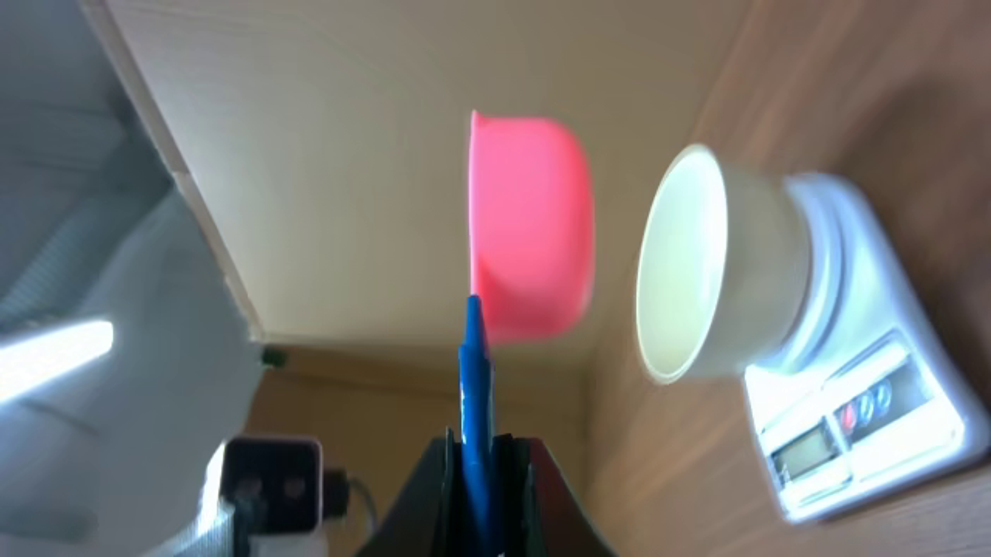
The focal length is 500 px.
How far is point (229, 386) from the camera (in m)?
2.327
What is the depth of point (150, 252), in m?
2.410
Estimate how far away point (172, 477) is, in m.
2.112
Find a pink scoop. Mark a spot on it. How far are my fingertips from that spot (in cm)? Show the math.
Where the fingertips would meet: pixel (489, 462), depth ≈ 9.5 cm
Pink scoop: pixel (531, 215), depth ≈ 12.7 cm
Forward = object depth − fingertip depth = 12.7 − 9.5 = 3.2 cm
Right of the fingertips ≈ 1.1 cm
Down from the fingertips ≈ -5.1 cm
Distance = √(forward² + right² + down²) = √(3.2² + 1.1² + (-5.1)²) = 6.1 cm
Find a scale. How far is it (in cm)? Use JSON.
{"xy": [869, 423], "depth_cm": 27.0}
